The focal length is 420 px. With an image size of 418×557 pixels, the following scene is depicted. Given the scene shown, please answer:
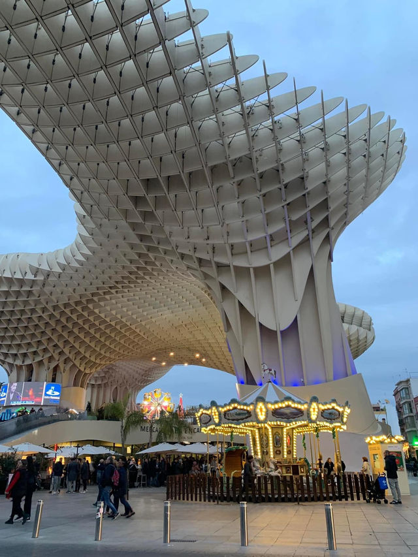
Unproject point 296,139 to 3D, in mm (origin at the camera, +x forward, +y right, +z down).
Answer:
(23906, 4960, -7855)

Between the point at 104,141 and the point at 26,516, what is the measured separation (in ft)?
53.9

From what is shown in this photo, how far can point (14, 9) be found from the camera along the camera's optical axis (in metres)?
15.0

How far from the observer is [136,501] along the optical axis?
1922 centimetres

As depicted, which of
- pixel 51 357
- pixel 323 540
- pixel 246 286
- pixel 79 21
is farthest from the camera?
pixel 51 357

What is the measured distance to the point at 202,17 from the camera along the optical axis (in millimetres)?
15141

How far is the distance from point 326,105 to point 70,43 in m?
12.3

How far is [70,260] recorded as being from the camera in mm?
38250

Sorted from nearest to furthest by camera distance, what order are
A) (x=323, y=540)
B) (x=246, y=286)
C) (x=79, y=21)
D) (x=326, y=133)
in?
(x=323, y=540), (x=79, y=21), (x=326, y=133), (x=246, y=286)

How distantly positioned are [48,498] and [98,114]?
18919mm

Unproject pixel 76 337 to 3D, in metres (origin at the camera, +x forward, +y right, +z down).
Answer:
(55.00, -17.26, 7.72)

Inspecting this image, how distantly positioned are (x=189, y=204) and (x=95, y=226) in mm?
8667

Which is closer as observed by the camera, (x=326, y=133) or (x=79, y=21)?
(x=79, y=21)

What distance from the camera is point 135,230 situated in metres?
30.0

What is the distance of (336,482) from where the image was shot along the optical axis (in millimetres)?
16516

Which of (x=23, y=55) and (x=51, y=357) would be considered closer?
(x=23, y=55)

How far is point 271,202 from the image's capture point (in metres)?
26.8

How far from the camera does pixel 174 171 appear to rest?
22.9 metres

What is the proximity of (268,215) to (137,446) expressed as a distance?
36443mm

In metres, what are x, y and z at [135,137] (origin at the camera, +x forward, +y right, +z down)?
(20.70, -3.59, -6.90)

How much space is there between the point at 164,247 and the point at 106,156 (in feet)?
31.5

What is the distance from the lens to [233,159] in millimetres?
23672
